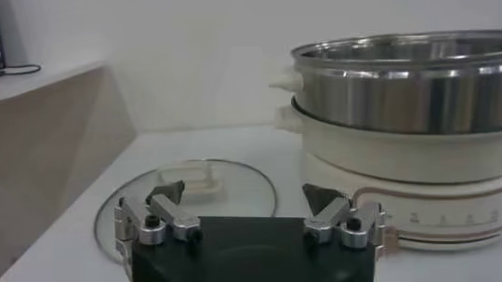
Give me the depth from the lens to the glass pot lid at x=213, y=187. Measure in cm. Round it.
50
